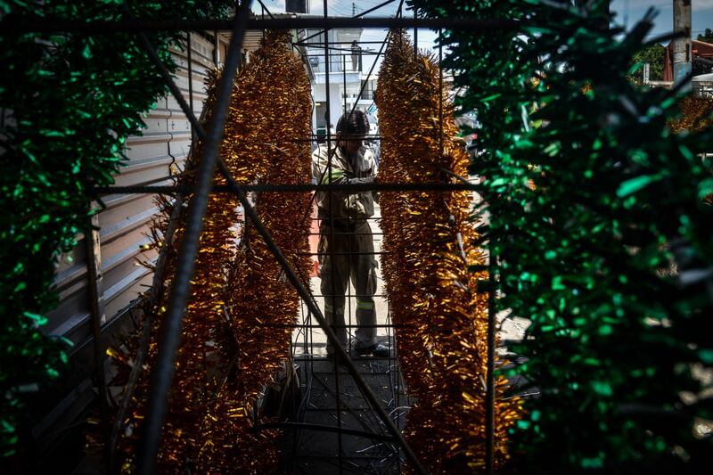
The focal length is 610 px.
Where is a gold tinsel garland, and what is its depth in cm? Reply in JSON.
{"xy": [228, 278], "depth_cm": 263.9}
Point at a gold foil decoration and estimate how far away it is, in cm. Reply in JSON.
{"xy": [433, 270], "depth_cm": 232.2}
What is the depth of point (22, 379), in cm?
147.9
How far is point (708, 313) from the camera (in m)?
1.104
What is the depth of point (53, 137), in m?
1.585
